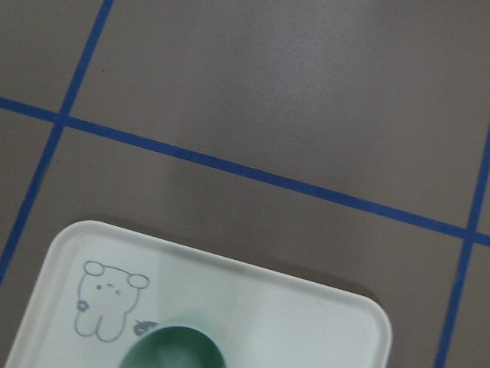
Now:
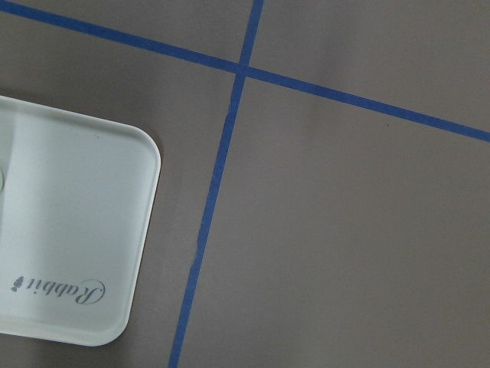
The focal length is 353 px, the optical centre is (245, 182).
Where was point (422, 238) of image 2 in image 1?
out of view
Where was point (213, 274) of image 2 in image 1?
out of view
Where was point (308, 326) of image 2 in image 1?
out of view
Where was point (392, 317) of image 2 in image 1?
out of view
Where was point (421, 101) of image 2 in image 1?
out of view
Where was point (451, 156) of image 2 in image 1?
out of view
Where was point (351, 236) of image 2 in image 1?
out of view
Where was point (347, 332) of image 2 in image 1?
out of view
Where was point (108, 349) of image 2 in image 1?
out of view
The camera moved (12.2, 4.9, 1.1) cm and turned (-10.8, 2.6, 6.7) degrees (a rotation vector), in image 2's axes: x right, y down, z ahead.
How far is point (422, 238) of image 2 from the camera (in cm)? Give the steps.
Match in image 1: out of view, so can't triangulate
Depth ≈ 39.6 cm
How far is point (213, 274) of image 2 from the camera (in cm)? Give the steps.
Match in image 1: out of view, so can't triangulate
Depth ≈ 37.3 cm
